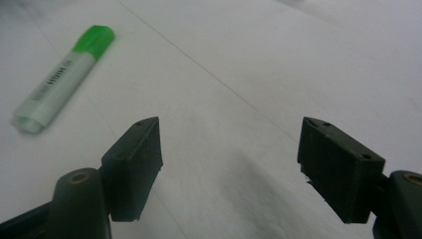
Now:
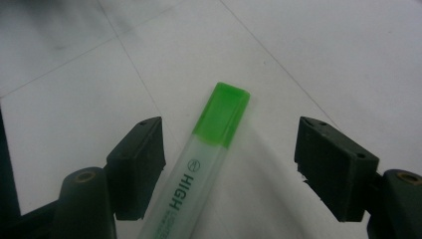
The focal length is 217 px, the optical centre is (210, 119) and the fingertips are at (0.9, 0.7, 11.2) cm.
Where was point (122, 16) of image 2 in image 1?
[38, 8]
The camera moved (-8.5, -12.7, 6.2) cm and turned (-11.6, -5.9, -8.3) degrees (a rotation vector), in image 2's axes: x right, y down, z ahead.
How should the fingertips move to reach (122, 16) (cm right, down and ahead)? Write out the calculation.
Match in image 1: (38, 8)
Lens distortion: small
Corrected for the turn = (38, 8) rotated by (11.6, 5.9, 8.3) degrees = (72, -69)
Disparity in y = -69 - 16 = -85 px
Pixels from centre = -69 - 119 = -188 px
Depth = (focal length * move down - pixels from centre * move ahead) / disparity = (217 * (-12.7) - (-188) * 6.2) / (-85) = (-2755.9 - (-1165.6)) / (-85) = -1590.3 / (-85) = 18.7 cm
Right of the camera = (x - centre x) * depth / focal length = (122 - 210) * 18.7 / 217 = -7.6 cm
Down from the camera = (y - centre y) * depth / focal length = (16 - 119) * 18.7 / 217 = -8.9 cm
Offset = (right, down, depth) - fingertips = (-7.6, -8.9, 18.7) - (0.9, 0.7, 11.2) = (-8.5, -9.6, 7.5) cm
Is that point where the fingertips would close? no
